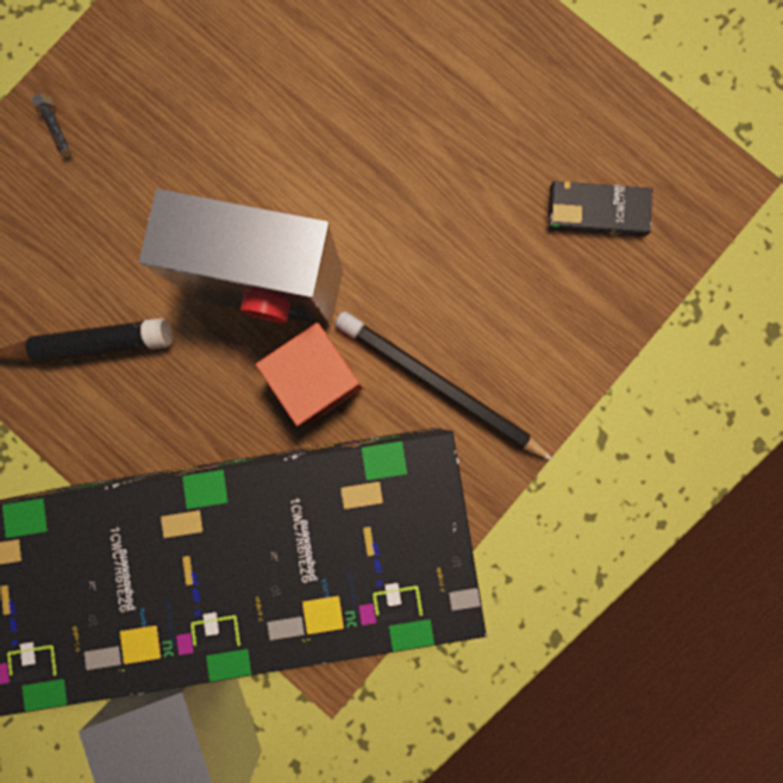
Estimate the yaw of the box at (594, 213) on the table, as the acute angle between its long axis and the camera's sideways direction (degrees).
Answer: 4
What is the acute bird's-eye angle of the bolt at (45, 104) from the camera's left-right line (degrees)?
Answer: 65
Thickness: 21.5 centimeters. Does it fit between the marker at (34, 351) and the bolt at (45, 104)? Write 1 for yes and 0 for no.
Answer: 0
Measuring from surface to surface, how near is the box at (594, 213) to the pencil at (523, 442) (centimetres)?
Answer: 10.2
